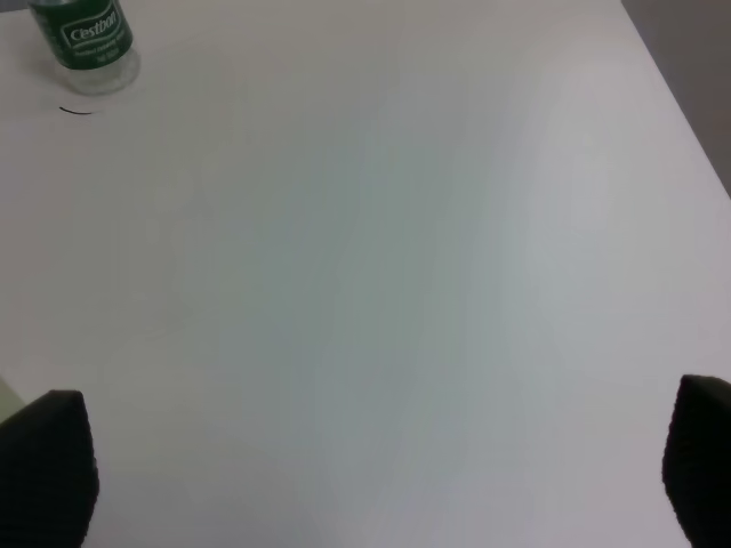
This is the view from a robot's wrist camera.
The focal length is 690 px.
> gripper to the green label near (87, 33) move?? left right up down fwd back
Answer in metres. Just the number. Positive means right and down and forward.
[-0.171, -0.042, +0.383]
